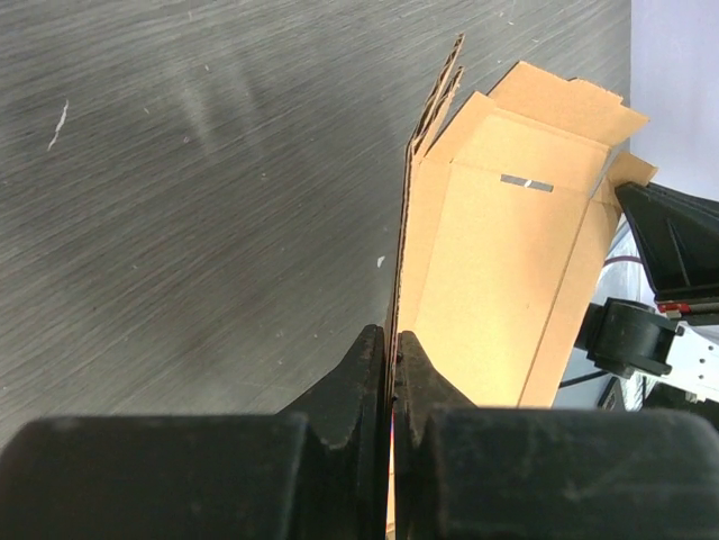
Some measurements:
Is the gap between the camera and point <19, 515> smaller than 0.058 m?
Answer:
yes
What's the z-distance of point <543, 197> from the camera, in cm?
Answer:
29.8 cm
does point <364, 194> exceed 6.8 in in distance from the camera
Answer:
yes
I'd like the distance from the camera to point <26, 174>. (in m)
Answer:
0.240 m
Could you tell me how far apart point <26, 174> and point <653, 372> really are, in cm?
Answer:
58.2 cm
